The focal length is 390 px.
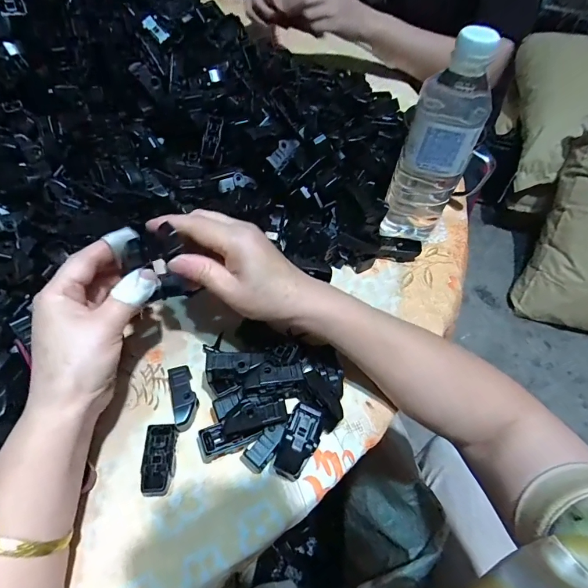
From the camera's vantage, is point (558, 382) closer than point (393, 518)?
No

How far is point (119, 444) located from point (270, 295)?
0.575ft

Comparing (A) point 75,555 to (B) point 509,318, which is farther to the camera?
(B) point 509,318

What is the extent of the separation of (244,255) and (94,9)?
330 mm

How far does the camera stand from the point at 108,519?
280mm

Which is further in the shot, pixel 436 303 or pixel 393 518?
pixel 393 518

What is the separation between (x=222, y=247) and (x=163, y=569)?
0.742 ft

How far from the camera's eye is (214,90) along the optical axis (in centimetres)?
43.9

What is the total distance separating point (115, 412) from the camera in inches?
12.87

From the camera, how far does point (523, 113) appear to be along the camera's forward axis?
1.513m

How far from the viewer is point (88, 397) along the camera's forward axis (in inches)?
9.37

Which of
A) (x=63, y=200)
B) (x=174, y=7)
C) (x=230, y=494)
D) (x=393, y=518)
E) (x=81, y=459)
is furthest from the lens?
(x=393, y=518)

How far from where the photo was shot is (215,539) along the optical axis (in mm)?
277

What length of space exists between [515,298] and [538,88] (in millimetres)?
771

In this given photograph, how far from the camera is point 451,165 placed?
36.2cm

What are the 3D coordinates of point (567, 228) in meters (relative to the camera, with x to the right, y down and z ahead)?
(0.894, -0.213, 1.265)

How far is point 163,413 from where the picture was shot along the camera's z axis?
327 millimetres

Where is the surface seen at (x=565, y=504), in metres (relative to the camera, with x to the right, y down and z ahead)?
(0.176, 0.137, 0.252)

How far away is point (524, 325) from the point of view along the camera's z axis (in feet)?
4.493

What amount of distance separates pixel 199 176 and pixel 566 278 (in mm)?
1292

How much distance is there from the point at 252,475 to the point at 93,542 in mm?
117

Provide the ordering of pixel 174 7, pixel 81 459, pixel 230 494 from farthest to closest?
1. pixel 174 7
2. pixel 230 494
3. pixel 81 459

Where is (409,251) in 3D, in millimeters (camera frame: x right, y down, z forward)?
(130, -48, 436)
